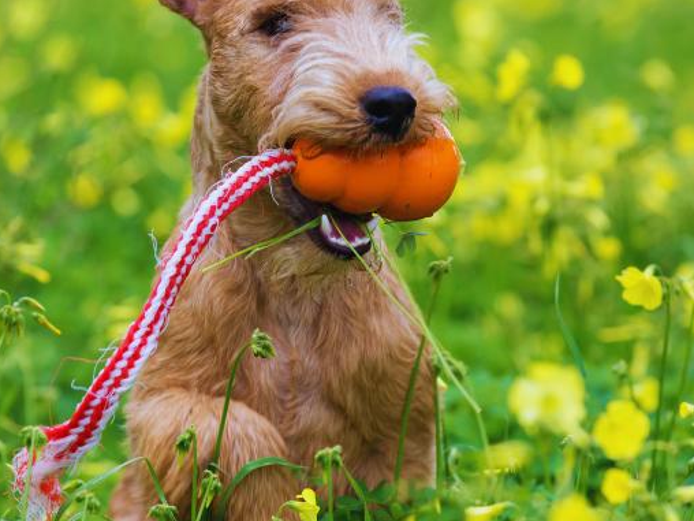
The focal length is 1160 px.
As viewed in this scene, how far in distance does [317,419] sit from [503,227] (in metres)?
2.38

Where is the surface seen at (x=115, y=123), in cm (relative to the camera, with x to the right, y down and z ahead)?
(-104, -61, 518)

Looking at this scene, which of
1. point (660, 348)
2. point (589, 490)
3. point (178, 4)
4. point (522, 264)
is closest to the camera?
point (178, 4)

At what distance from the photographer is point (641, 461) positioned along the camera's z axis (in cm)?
319

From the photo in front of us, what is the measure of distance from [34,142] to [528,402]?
12.7 ft

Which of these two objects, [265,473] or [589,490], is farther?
[589,490]

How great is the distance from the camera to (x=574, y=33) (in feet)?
30.5

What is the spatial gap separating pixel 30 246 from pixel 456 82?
2.68m

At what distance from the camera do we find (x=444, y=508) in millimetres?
3168

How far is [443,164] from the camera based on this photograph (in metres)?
2.48

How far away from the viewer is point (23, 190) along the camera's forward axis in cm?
489

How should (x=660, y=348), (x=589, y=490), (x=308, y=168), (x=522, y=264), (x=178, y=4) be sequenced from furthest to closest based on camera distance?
(x=522, y=264)
(x=660, y=348)
(x=589, y=490)
(x=178, y=4)
(x=308, y=168)

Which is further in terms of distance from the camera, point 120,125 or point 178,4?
point 120,125

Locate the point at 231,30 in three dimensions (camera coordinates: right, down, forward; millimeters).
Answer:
(-273, -543, 2731)

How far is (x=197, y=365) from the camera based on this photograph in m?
2.58

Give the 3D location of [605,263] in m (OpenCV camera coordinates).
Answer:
(1.04, 0.01, 4.70)

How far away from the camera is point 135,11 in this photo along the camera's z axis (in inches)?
354

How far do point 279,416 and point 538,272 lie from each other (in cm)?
270

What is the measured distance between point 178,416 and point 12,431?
1413 mm

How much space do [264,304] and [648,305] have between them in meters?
0.84

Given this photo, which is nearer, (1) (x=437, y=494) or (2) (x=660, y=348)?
(1) (x=437, y=494)

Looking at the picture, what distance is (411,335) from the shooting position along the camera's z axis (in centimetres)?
274

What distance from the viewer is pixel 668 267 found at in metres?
5.19
